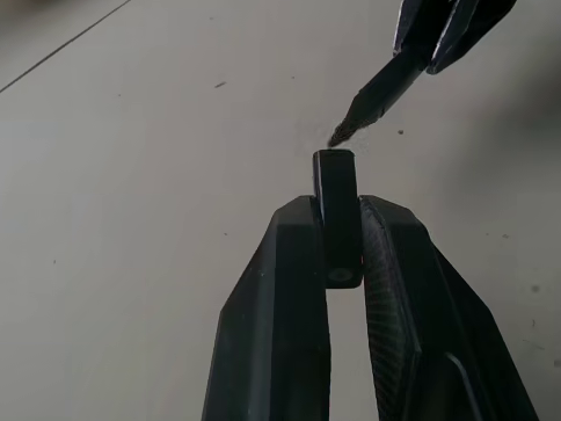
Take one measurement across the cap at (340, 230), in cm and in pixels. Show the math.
Physical size ≈ 3.1 cm
Edges: (331, 148), (347, 287)
Size in pixels = √((347 − 331)² + (287 − 148)²) = 140 px
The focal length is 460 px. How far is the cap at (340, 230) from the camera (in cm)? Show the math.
Distance from the camera = focal length × physical size ÷ size in pixels = 460 × 3.1 ÷ 140 = 10.2 cm
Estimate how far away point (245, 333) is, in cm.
6.3
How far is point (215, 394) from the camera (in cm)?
5.9
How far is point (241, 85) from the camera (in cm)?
20.7
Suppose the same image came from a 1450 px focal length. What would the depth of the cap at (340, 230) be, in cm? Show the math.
Distance from the camera = focal length × physical size ÷ size in pixels = 1450 × 3.1 ÷ 140 = 32.1 cm
